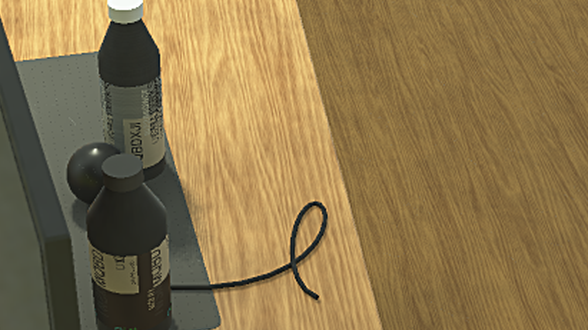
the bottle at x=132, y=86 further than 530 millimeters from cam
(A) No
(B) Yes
(B)
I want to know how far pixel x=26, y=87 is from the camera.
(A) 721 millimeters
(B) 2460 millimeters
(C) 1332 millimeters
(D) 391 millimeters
(C)
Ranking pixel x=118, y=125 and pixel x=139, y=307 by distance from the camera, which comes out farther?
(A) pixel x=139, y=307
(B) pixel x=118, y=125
(B)
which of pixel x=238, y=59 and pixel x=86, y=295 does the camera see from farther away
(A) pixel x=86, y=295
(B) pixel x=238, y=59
(B)
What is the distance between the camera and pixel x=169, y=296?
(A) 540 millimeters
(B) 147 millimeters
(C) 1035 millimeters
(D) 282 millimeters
(C)
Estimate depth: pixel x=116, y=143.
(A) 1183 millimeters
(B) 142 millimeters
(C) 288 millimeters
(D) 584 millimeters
(A)
